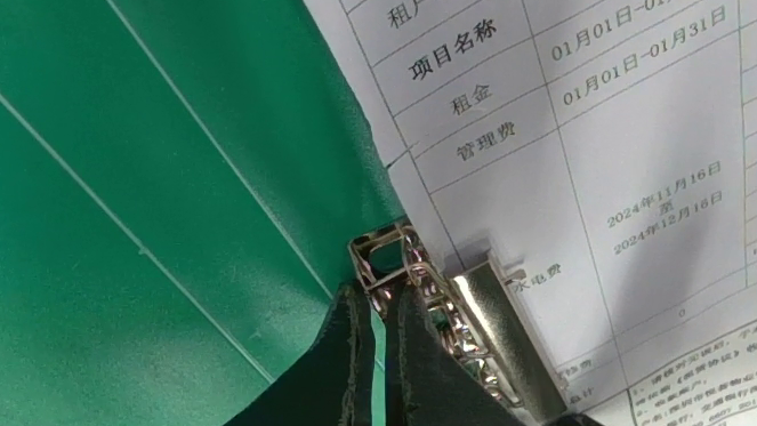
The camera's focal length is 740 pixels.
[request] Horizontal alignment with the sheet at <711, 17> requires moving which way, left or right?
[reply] right
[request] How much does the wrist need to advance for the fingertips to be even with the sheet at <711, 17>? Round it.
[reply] 3 centimetres
